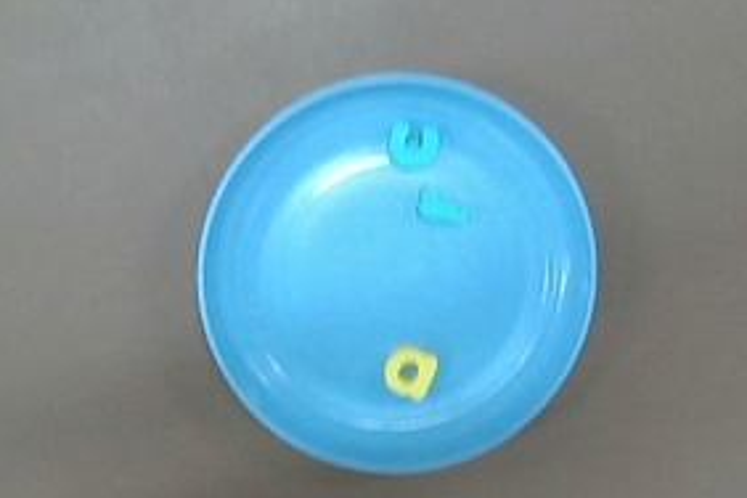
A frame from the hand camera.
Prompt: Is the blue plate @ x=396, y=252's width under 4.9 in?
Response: No.

